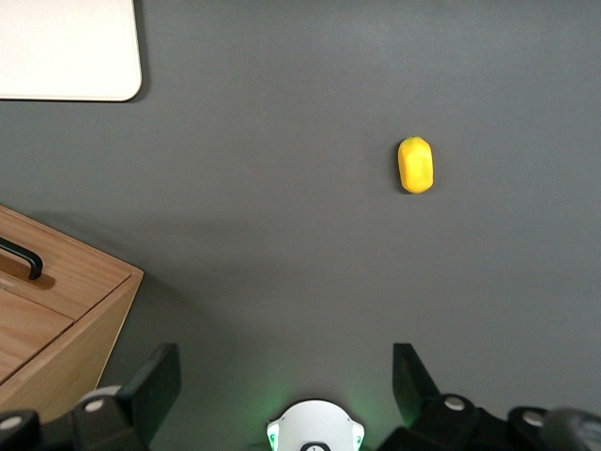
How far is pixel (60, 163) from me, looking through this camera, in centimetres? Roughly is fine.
Close to 55 centimetres.
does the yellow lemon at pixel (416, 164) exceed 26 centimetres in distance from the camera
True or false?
true
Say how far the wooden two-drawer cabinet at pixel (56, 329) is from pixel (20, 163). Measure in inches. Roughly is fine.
Estimated: 12 inches.
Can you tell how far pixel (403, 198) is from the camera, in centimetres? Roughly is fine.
Around 57 centimetres.
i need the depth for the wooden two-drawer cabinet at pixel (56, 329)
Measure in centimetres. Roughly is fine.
I'd estimate 42 centimetres.
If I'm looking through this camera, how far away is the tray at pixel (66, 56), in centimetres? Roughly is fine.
About 51 centimetres.
